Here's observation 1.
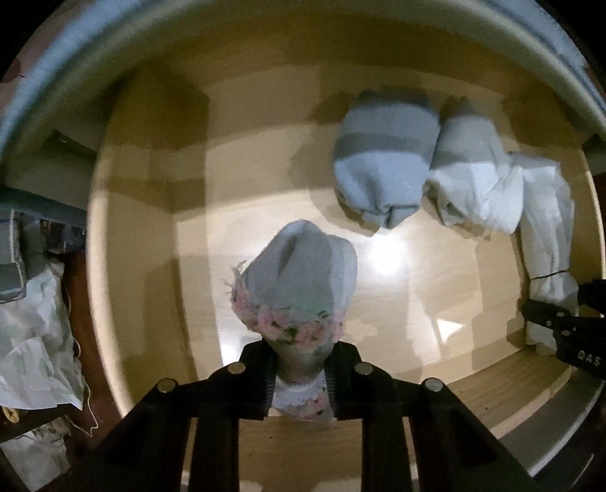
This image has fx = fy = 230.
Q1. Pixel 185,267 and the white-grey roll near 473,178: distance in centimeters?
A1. 19.4 centimetres.

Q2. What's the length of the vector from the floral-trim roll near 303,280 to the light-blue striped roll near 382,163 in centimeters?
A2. 7.1 centimetres.

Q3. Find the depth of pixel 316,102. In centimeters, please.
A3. 14.9 centimetres.

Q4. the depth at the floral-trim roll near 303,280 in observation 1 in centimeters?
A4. 7.5 centimetres.

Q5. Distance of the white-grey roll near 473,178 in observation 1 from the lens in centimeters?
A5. 10.3 centimetres.

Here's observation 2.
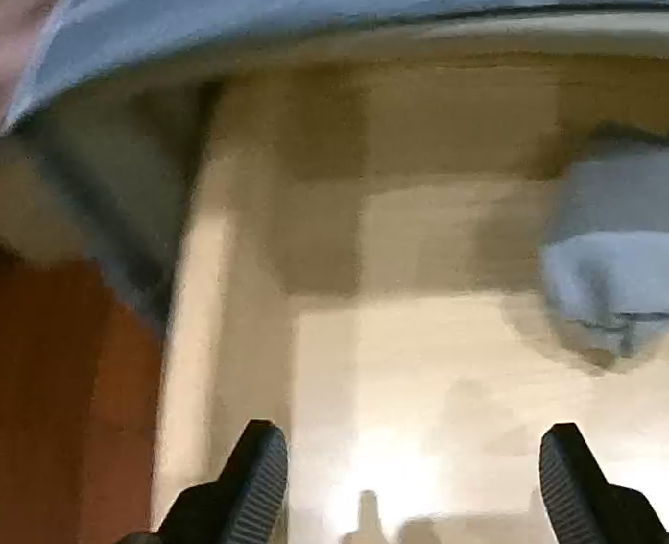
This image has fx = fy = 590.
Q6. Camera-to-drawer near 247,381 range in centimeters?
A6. 19.6 centimetres.

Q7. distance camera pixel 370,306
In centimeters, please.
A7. 23.9 centimetres.

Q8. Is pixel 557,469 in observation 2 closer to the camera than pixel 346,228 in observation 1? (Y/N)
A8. Y.

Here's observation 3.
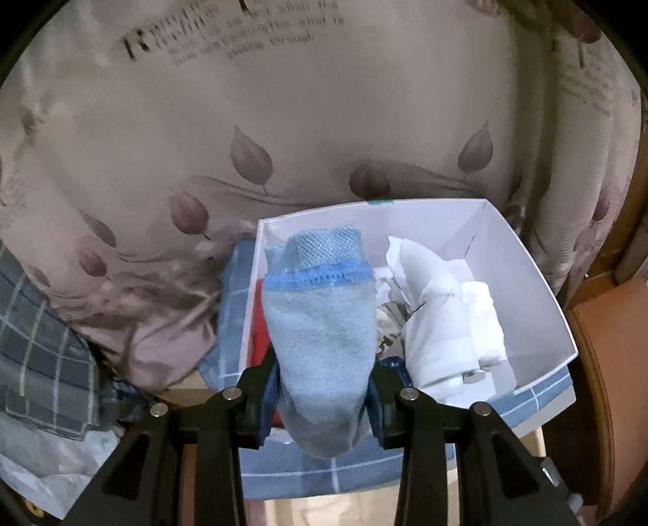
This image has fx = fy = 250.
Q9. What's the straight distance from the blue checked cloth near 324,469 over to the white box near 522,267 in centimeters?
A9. 30.2 centimetres.

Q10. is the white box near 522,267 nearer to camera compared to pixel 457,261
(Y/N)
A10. Y.

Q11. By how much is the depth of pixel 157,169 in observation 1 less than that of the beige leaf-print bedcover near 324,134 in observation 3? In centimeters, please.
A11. 12.6 centimetres.

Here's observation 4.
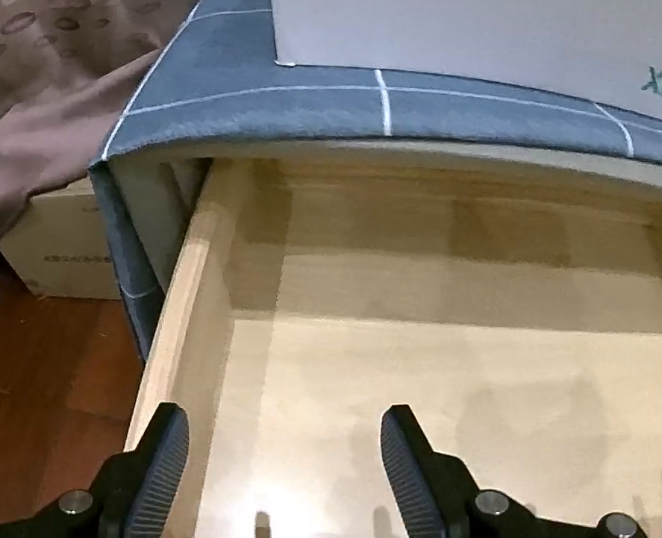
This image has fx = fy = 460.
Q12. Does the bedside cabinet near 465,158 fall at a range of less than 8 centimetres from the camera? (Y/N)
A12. N.

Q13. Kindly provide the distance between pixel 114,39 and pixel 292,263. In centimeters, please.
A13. 42.6 centimetres.

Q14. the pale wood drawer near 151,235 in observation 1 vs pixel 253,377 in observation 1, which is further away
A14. The pale wood drawer near 151,235 in observation 1.

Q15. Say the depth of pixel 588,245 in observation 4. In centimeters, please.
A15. 33.9 centimetres.

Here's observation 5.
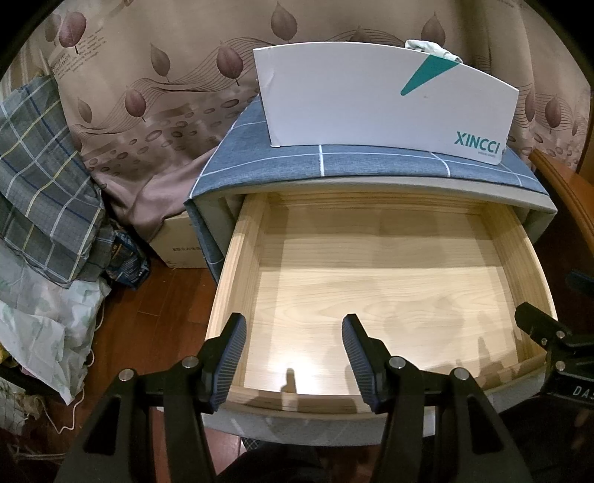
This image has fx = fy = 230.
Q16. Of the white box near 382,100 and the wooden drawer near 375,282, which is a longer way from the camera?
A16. The wooden drawer.

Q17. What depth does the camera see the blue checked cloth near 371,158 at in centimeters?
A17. 18.9 centimetres.

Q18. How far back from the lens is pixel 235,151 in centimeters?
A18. 23.9 centimetres.

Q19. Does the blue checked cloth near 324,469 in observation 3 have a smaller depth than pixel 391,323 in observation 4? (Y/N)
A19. Y.

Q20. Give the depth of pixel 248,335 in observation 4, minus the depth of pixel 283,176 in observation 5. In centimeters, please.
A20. 9.5 centimetres.

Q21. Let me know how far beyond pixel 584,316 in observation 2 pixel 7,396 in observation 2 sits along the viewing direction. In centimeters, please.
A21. 44.5 centimetres.

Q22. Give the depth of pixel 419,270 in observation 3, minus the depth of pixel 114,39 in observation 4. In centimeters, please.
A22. -28.0 centimetres.

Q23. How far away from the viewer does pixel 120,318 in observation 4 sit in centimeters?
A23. 66.6 centimetres.

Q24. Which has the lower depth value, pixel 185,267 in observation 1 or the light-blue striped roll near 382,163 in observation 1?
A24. The light-blue striped roll near 382,163 in observation 1.

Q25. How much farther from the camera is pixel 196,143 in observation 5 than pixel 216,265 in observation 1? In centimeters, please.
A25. 38.1 centimetres.

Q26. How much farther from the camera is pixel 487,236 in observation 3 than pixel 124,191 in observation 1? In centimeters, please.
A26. 18.4 centimetres.

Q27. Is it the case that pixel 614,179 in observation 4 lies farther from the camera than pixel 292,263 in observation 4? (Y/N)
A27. N.

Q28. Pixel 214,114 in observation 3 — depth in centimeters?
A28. 21.4 centimetres.

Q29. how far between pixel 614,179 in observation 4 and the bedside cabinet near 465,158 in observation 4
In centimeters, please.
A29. 8.0 centimetres.

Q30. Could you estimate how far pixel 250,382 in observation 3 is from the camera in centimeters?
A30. 8.4 centimetres.

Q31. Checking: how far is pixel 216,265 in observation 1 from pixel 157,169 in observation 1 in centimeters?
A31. 7.6 centimetres.

